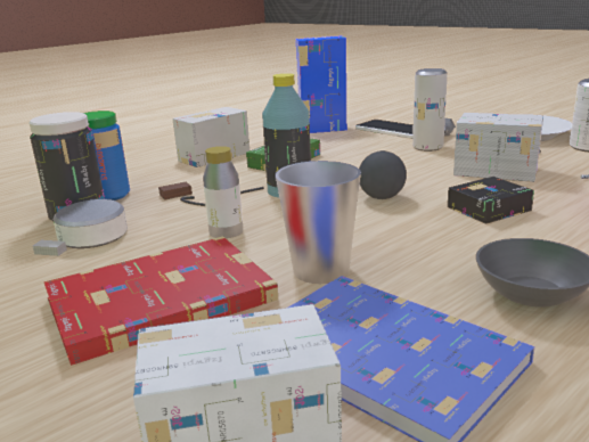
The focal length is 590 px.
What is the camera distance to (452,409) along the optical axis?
0.392 meters

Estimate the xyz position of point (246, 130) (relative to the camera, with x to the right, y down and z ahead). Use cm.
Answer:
(-8.5, -16.2, 104.8)

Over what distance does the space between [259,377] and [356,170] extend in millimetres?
305

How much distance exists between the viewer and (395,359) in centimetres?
44.6

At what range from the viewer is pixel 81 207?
2.414 ft

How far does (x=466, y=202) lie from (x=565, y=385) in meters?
0.337

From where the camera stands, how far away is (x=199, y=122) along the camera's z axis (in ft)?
3.203

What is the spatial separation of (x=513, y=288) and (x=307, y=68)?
0.729m

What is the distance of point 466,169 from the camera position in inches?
34.65

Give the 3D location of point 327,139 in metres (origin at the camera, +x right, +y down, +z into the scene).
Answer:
(0.063, -0.156, 1.128)

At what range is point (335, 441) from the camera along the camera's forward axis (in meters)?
0.357

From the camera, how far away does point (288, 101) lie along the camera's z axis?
795 mm

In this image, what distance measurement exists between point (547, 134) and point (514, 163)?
0.694 ft

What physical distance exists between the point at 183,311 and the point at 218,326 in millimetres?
152

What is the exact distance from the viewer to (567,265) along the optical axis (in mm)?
566

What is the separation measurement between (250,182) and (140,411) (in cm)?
60.8

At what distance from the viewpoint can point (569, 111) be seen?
1250 mm

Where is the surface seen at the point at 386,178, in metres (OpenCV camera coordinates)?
(0.121, -0.056, 0.772)
